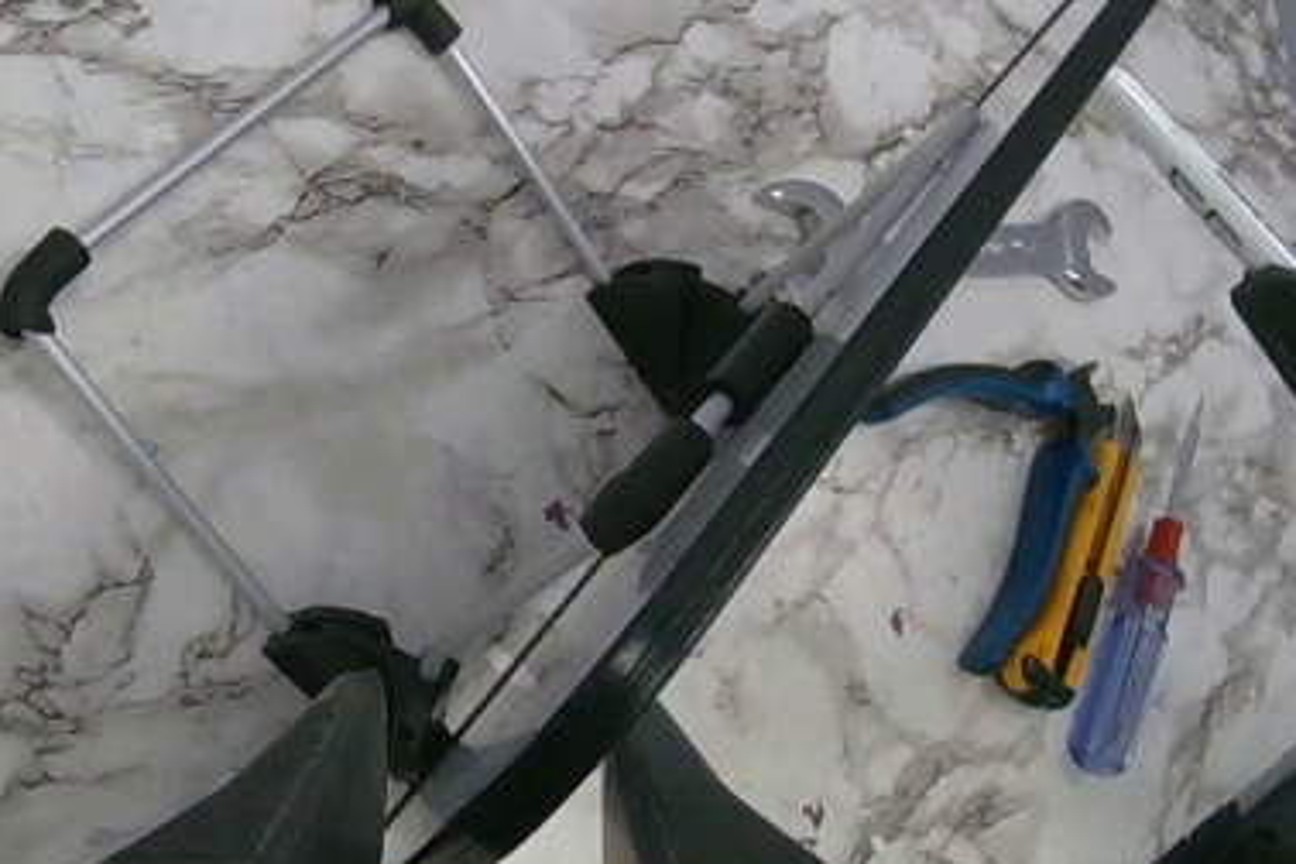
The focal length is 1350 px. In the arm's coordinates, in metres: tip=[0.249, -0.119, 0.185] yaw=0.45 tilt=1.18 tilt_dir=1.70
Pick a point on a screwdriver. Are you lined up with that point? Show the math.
Screwdriver: pixel (1126, 666)
Spot straight below the gripper: (27, 756)
Offset right in the picture ~ 0.414 m
Offset up in the picture ~ 0.043 m
Picture right, in the arm's axes = (cos(yaw), sin(yaw)) = (cos(0.45), sin(0.45)) = (0.900, 0.435)
Picture up, in the arm's axes = (-sin(yaw), cos(yaw)) = (-0.435, 0.900)
Move = offset right * picture right + offset up * picture up = 0.414 * (0.900, 0.435) + 0.043 * (-0.435, 0.900) = (0.354, 0.219) m
Goal = tip + move = (0.249, -0.119) + (0.354, 0.219) = (0.603, 0.100) m
Distance to move = sqrt(0.354**2 + 0.219**2) = 0.416 m
Lined up (within 0.02 m)? 0.416 >= 0.02, so no
